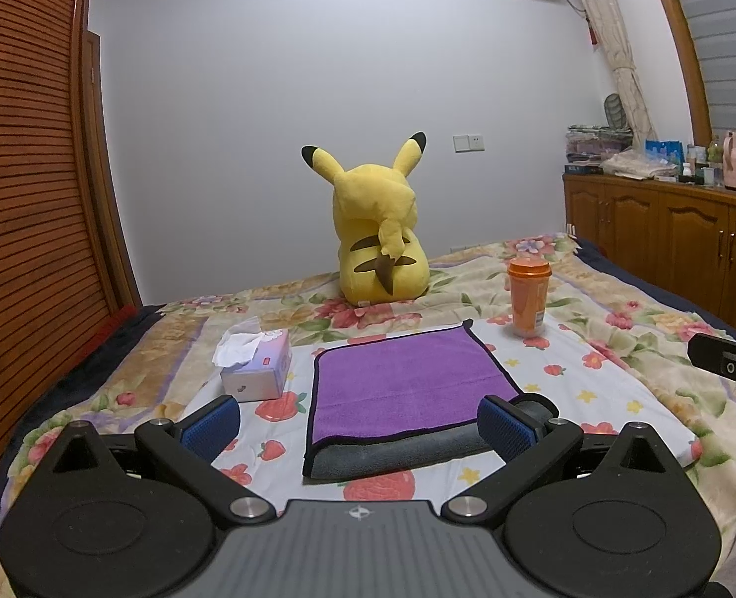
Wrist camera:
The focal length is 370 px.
What depth would a depth sensor at the camera report for the low cabinet at <665, 238>? Tell me briefly. Its depth is about 116.3 cm.
What depth would a depth sensor at the camera report for the purple towel at <402, 382>? Tell me briefly. Its depth is about 54.4 cm.
What depth would a depth sensor at the camera report for the tissue box at <259, 367>? Tell me briefly. Its depth is about 53.0 cm.
What depth would a depth sensor at the camera report for pixel <522, 263>? Tell me briefly. Its depth is about 59.8 cm.
What depth would a depth sensor at the camera report for the yellow plush toy at <378, 248>? Tell me briefly. Its depth is about 89.3 cm.
What depth would a depth sensor at the camera report for the white strawberry-print cloth at <601, 401>? Tell me briefly. Its depth is about 41.2 cm.
